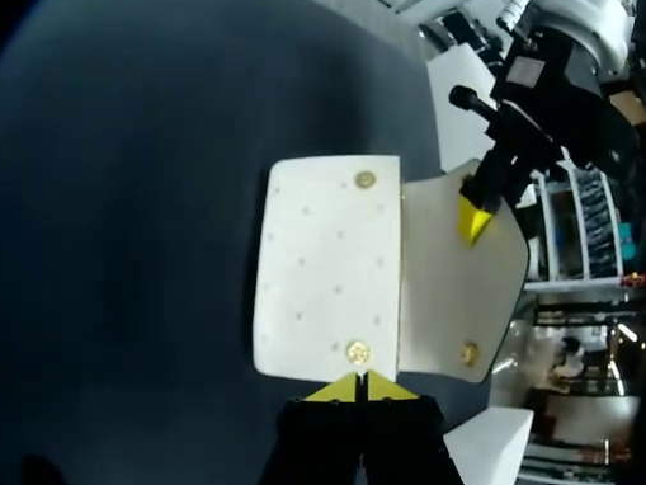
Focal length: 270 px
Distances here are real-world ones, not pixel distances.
The spot at (301, 319) and the spot at (375, 225): distance? Use a full sentence.
A string stretched from the spot at (301, 319) to the spot at (375, 225) would measure 9.9 cm.

The spot at (155, 253) and the spot at (505, 114): distance? Use a full sentence.
A string stretched from the spot at (155, 253) to the spot at (505, 114) would measure 29.4 cm.

The spot at (298, 385) and the spot at (349, 109): distance? Use a full sentence.
A string stretched from the spot at (298, 385) to the spot at (349, 109) would measure 39.0 cm.

More than 20 cm between the camera and the spot at (349, 109)?
yes

How far from the camera would you say the spot at (298, 385) is? Use a full sentence.
The spot at (298, 385) appears at a camera distance of 27.0 cm.

Seen from the camera, which is farther off, the spot at (155, 253) or the spot at (505, 114)? Use a full sentence.
Measured from the camera, the farther of the spot at (155, 253) and the spot at (505, 114) is the spot at (155, 253).

Which is further off, the spot at (315, 165) or the spot at (301, 319)? Use a full sentence.
Ranking the spot at (315, 165) and the spot at (301, 319) by depth, the farther comes out as the spot at (315, 165).

